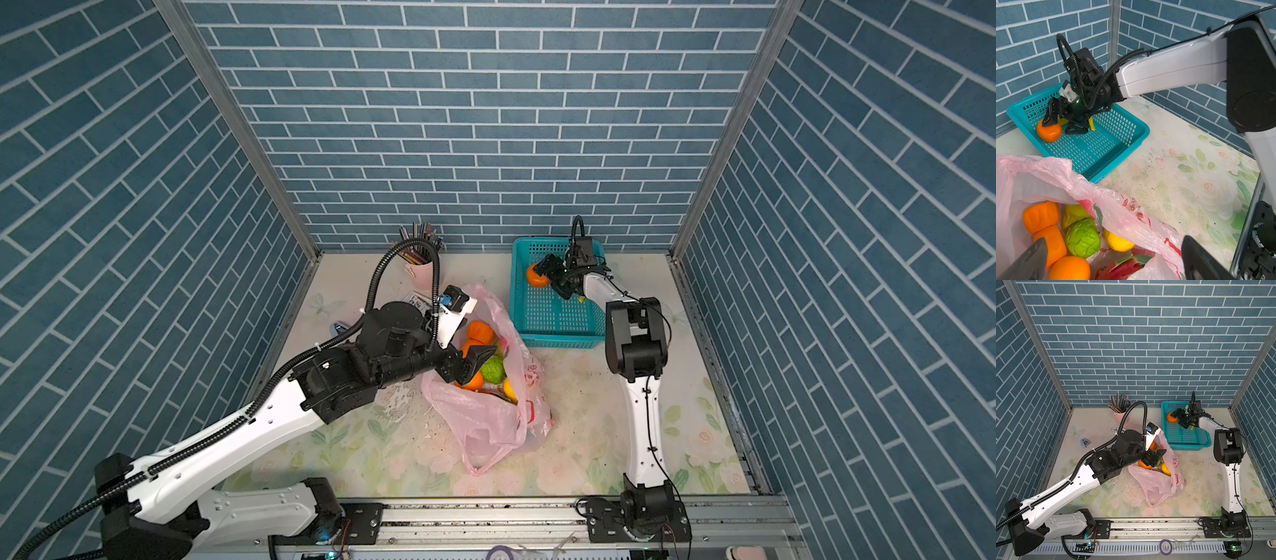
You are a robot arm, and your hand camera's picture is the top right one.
hand lateral shift for the dragon fruit seen at (1122, 268) (centimeters; use signs: + is right) = 1.9
left or right from the gripper to the green fruit seen at (1083, 237) = left
gripper advance to level with the dragon fruit seen at (1122, 268) (centimeters) = 10.0
estimated depth of the green fruit seen at (1083, 237) (centimeters) = 30.7
hand-cam up/down offset from the gripper axis to the dragon fruit seen at (1122, 268) (centimeters; use signs: + is up) = -20.5
